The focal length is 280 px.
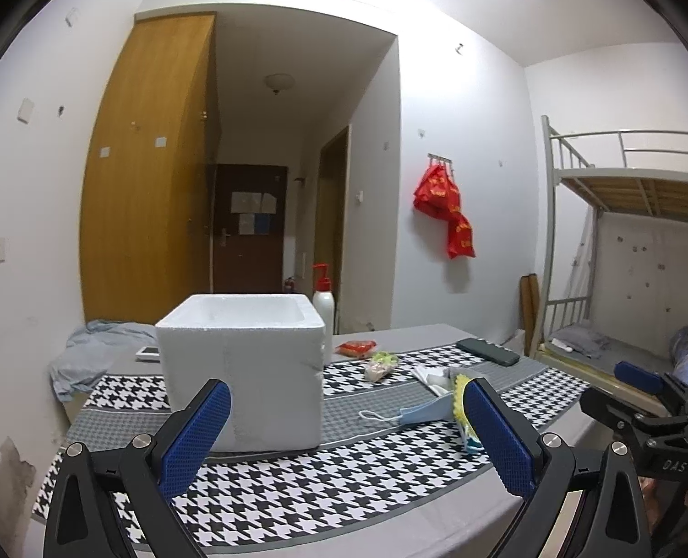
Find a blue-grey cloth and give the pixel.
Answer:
[97,351]

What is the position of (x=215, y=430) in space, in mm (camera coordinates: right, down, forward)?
(-50, 57, 88)

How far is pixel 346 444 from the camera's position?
1.021ft

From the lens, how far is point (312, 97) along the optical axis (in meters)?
2.59

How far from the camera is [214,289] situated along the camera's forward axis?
372.0 centimetres

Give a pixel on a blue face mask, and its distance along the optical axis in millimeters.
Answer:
(420, 412), 347 millimeters

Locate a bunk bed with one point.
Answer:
[634, 174]

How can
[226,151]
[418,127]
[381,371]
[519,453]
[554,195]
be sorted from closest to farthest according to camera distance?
1. [519,453]
2. [381,371]
3. [554,195]
4. [418,127]
5. [226,151]

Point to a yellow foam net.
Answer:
[460, 396]

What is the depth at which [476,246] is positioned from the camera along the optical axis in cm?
187.3

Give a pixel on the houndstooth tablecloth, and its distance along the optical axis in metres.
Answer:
(298, 488), 0.231 metres

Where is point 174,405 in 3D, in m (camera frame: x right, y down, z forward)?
(-0.186, 0.135, 0.245)

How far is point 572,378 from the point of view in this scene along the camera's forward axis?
17.62 inches

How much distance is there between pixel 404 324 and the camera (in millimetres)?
1728

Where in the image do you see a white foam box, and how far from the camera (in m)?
[248,369], 0.263 m

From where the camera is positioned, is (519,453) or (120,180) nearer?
(519,453)

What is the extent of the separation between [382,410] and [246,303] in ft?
0.86

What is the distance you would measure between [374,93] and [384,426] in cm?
219.4

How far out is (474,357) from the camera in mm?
597

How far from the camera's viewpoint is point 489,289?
198.9 centimetres

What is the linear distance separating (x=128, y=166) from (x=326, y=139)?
7.131 feet

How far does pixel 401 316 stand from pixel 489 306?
848mm

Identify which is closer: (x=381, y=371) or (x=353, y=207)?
(x=381, y=371)
